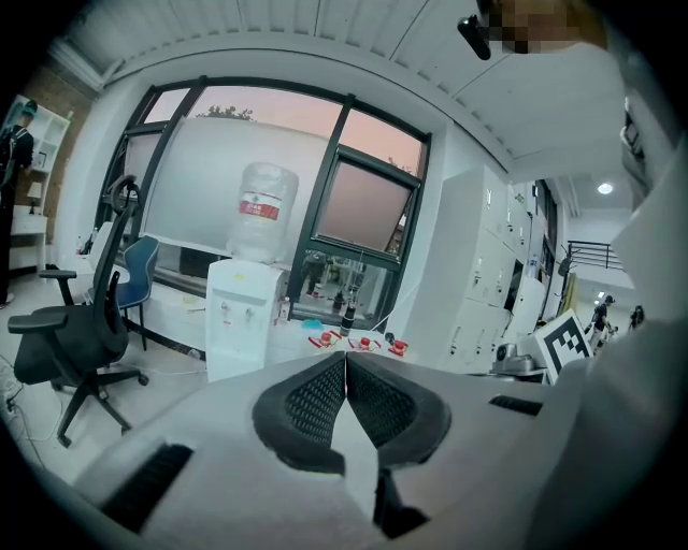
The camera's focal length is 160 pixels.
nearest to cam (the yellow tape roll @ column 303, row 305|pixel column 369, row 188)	no yellow tape roll in view
big bottle pixel	column 262, row 212
estimated depth of pixel column 440, row 365 (m)	0.85
